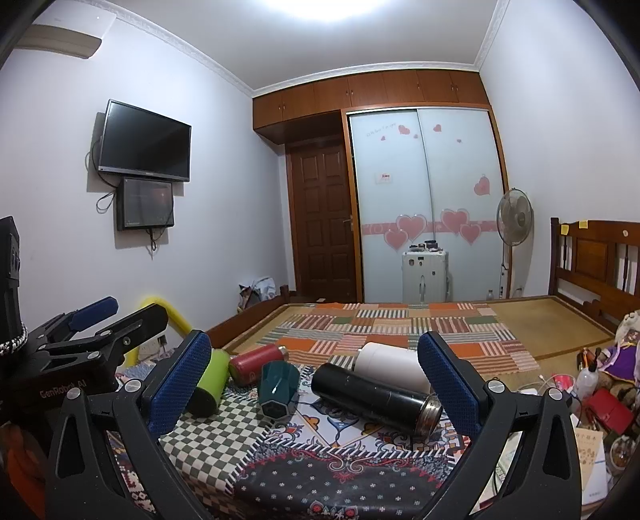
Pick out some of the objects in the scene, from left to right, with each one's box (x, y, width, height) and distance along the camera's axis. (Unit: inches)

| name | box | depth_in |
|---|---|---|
| wall-mounted television | [98, 100, 93, 82] | 40.5 |
| red bottle | [229, 344, 59, 42] | 16.9 |
| wooden door | [253, 91, 29, 38] | 92.6 |
| wooden door | [282, 83, 34, 37] | 87.9 |
| wooden door | [288, 140, 68, 162] | 120.1 |
| black thermos bottle | [311, 363, 131, 74] | 10.1 |
| wooden door | [313, 77, 39, 36] | 83.1 |
| wooden door | [348, 72, 40, 35] | 77.9 |
| wooden door | [383, 70, 41, 33] | 73.7 |
| wooden door | [416, 70, 42, 32] | 68.9 |
| wooden door | [450, 70, 39, 35] | 64.2 |
| electric fan | [496, 189, 37, 58] | 52.7 |

